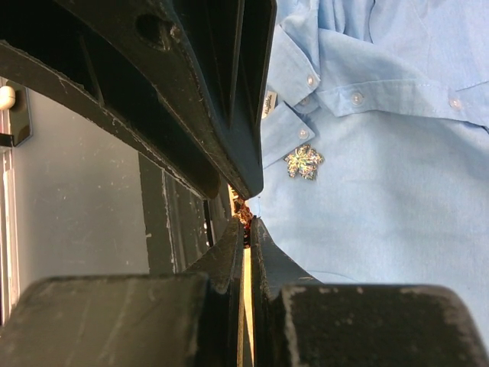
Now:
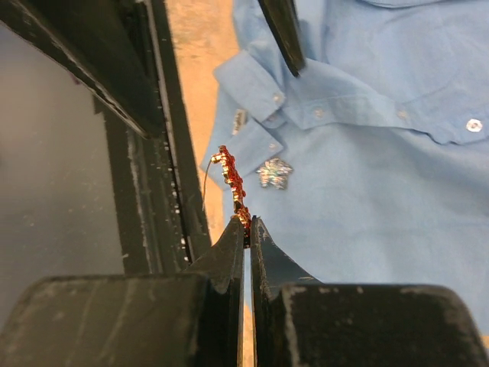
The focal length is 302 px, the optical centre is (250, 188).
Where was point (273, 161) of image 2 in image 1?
[303, 149]
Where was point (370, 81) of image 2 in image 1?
[419, 64]
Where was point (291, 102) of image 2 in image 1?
[326, 85]
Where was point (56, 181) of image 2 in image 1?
[87, 157]
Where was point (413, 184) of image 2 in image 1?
[460, 184]
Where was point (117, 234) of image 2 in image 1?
[141, 213]
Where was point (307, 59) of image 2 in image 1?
[347, 37]
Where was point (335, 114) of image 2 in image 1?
[375, 100]
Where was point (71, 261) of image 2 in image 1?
[98, 236]
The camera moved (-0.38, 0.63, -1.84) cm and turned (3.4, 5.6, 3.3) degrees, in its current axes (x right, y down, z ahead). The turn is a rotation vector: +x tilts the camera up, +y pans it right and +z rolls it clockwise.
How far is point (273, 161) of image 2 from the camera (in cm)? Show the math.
Same point in image 1: (303, 149)
Lens distortion: small
Without the rotation = (303, 149) rotated by (-3.4, -5.6, -3.3) degrees = (271, 165)
Disparity in y = 165 - 161 = 4 px, too small to triangulate
Depth ≈ 35.7 cm
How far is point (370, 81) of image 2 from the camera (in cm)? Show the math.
Same point in image 1: (419, 64)
Lens distortion: small
Without the rotation = (419, 64) rotated by (-3.4, -5.6, -3.3) degrees = (373, 82)
Disparity in x = 373 - 370 = 3 px, too small to triangulate
Depth ≈ 31.9 cm
